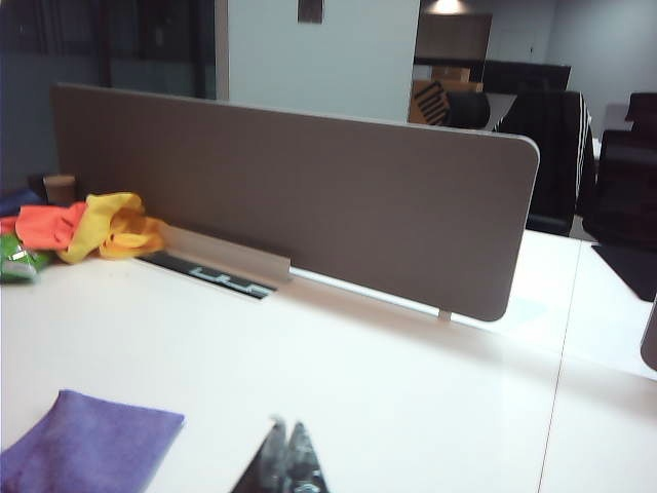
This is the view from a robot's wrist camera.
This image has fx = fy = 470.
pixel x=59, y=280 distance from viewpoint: 91.4 cm
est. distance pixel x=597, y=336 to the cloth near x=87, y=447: 81.6 cm
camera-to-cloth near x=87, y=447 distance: 48.7 cm
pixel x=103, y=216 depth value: 103.1 cm
